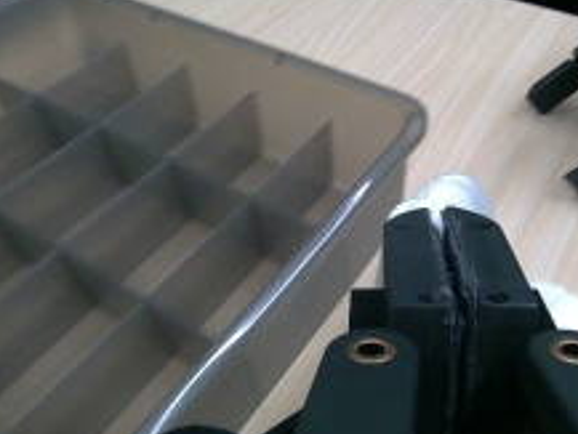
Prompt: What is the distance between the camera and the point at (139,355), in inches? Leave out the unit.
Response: 11.2

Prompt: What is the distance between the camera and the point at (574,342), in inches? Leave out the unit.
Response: 2.7

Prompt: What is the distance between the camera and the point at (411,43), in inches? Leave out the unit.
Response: 19.0

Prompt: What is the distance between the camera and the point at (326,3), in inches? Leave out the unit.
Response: 21.4

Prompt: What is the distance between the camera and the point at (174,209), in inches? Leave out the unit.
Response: 14.1

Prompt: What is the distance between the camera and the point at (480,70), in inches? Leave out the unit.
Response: 17.7

